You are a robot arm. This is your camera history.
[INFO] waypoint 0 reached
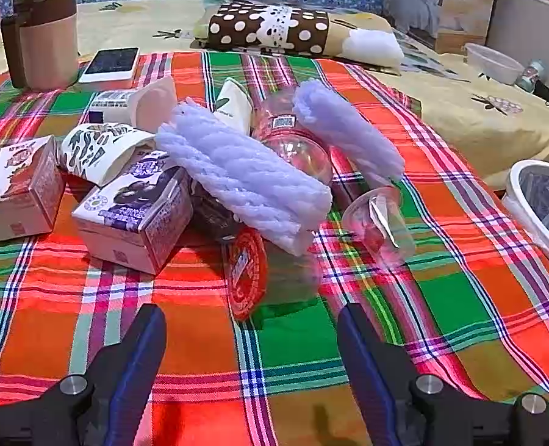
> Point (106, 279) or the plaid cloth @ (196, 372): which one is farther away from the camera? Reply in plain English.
The more distant is point (106, 279).
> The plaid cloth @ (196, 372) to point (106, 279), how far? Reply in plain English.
Roughly 8.2 cm in a straight line.
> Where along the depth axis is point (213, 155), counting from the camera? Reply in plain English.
Roughly 19.5 cm from the viewpoint.
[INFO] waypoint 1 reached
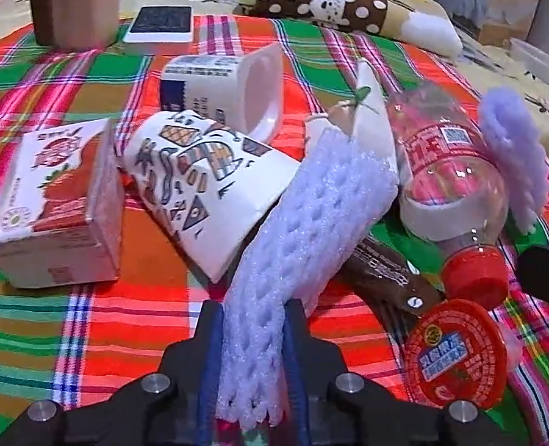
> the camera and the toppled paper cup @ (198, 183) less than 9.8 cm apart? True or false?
False
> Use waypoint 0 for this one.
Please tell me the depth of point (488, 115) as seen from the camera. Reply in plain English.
Close to 75.3 cm.
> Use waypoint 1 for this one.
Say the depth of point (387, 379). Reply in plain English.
Somewhere near 13.8 cm.
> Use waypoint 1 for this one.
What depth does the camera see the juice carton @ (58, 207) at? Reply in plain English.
Depth: 12.6 cm.
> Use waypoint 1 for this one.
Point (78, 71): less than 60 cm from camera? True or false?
True
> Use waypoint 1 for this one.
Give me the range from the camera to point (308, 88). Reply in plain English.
Point (308, 88) sits about 29.6 cm away.
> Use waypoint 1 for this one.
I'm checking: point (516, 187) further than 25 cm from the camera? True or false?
False
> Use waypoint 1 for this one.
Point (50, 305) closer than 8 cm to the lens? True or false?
False
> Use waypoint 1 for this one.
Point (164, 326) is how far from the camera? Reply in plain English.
14.1 cm, roughly.
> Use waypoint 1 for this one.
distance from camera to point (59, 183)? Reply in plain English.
It's 13.7 cm away.
